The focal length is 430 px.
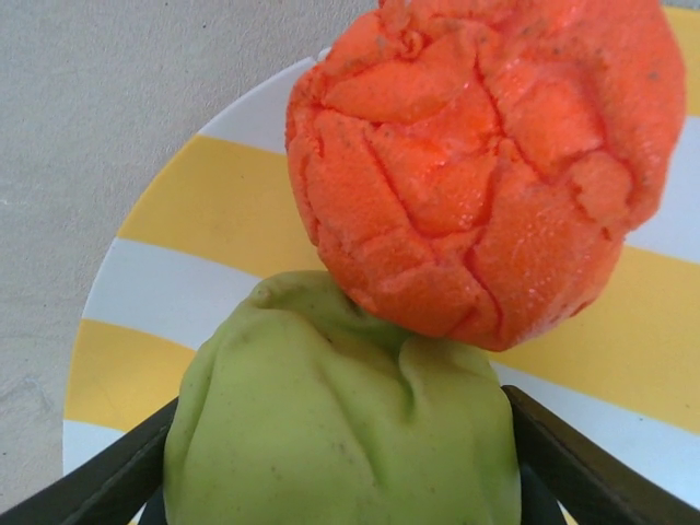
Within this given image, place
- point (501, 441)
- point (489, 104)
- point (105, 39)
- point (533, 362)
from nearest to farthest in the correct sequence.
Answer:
1. point (489, 104)
2. point (501, 441)
3. point (533, 362)
4. point (105, 39)

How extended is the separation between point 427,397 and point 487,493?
0.063 ft

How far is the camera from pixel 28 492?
0.17m

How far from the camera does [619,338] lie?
9.5 centimetres

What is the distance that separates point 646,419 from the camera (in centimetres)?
9.4

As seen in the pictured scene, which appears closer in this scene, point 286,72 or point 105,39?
point 286,72

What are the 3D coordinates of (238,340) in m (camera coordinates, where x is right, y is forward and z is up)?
(-0.018, 0.073, -0.014)

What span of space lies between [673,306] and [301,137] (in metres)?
0.09

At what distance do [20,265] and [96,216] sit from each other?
0.140ft

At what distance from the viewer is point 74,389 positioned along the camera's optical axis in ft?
0.45

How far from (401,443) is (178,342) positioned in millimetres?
88

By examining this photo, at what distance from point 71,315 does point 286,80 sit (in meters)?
0.12

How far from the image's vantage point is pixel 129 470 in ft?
0.22

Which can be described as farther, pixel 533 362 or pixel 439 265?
pixel 533 362

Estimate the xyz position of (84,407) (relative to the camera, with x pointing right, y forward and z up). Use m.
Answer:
(-0.085, 0.137, -0.048)

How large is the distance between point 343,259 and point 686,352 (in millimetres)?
80

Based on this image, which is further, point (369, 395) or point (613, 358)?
point (613, 358)

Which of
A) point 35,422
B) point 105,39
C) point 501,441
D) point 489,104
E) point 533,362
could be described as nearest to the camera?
point 489,104

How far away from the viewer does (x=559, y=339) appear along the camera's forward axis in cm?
9.8

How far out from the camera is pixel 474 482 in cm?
6.9

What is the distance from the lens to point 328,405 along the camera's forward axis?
67mm

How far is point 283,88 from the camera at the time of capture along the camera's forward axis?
10.8 centimetres

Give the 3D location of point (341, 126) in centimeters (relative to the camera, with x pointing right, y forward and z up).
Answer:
(-0.1, 6.2, 1.9)
